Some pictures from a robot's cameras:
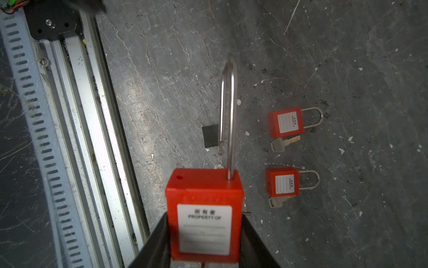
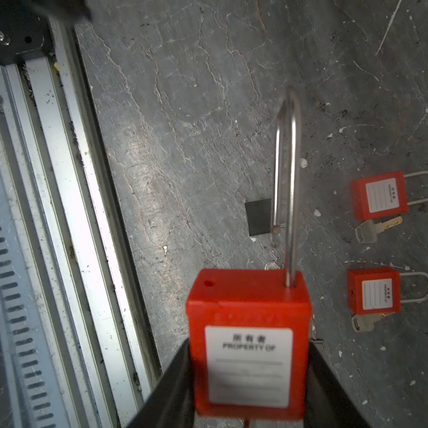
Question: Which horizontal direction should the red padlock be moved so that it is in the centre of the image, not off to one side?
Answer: left

